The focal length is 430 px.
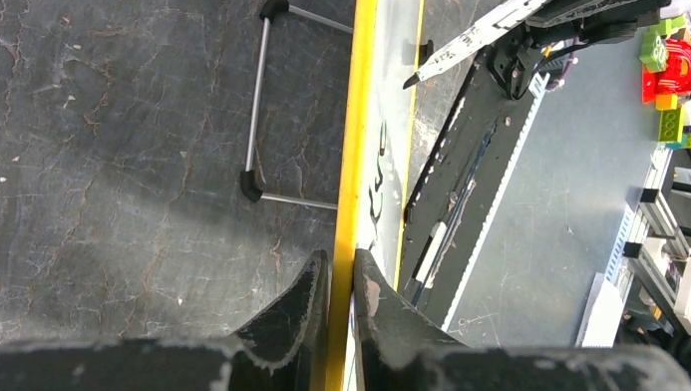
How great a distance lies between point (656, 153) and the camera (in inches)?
32.48

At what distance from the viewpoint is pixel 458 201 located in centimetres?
48.4

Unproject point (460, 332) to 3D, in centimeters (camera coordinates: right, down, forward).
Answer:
(13.5, 16.2, 50.3)

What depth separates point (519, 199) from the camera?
55.7 cm

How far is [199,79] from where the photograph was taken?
12.18 inches

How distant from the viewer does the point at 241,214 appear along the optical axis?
0.334 meters

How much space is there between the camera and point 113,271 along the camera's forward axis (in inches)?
11.16

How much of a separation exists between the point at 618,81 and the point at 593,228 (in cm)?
24.8

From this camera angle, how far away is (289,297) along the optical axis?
0.100 meters

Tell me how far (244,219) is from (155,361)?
30.9cm

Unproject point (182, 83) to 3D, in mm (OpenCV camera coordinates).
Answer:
(-114, -78, 303)

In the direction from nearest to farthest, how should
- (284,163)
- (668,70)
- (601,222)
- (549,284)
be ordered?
(284,163)
(549,284)
(601,222)
(668,70)

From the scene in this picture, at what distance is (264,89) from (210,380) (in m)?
0.326

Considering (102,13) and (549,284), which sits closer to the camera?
(102,13)

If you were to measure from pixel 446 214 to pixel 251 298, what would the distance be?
0.773 ft

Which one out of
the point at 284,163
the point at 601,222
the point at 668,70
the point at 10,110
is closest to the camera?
the point at 10,110

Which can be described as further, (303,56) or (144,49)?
(303,56)

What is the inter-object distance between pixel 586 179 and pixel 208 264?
1.935 feet

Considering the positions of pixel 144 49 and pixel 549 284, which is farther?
pixel 549 284

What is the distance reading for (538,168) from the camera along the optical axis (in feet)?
1.905

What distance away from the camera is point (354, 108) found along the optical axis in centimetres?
13.1

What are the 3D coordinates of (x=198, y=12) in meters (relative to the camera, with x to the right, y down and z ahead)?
(-0.104, -0.129, 0.306)

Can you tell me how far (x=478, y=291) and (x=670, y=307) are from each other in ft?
2.120
